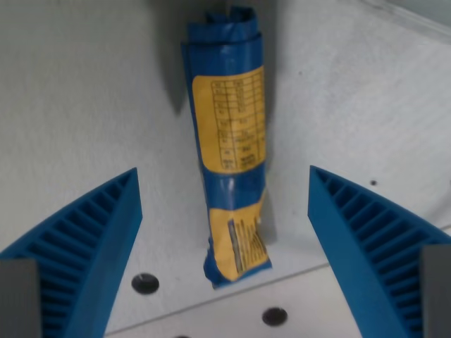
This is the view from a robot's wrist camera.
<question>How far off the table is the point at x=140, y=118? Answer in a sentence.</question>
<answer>Measured up from the table, the point at x=140, y=118 is at 0 millimetres.</answer>
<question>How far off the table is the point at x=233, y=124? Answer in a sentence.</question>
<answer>Measured up from the table, the point at x=233, y=124 is at 33 millimetres.</answer>
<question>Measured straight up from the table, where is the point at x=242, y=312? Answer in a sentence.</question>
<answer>Relative to the table, the height of the point at x=242, y=312 is 0 millimetres.</answer>
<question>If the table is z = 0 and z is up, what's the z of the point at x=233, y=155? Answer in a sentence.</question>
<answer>The point at x=233, y=155 is 33 millimetres above the table.</answer>
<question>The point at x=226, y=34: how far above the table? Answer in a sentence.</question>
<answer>The point at x=226, y=34 is 32 millimetres above the table.</answer>
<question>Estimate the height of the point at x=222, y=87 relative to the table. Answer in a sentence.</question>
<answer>The point at x=222, y=87 is 33 millimetres above the table.</answer>
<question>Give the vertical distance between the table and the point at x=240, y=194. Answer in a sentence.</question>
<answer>Measured up from the table, the point at x=240, y=194 is at 32 millimetres.</answer>
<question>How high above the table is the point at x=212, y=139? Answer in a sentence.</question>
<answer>Relative to the table, the height of the point at x=212, y=139 is 29 millimetres.</answer>
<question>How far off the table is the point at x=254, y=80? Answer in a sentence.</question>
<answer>Relative to the table, the height of the point at x=254, y=80 is 31 millimetres.</answer>
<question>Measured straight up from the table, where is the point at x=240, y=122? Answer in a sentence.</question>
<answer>Measured up from the table, the point at x=240, y=122 is at 33 millimetres.</answer>
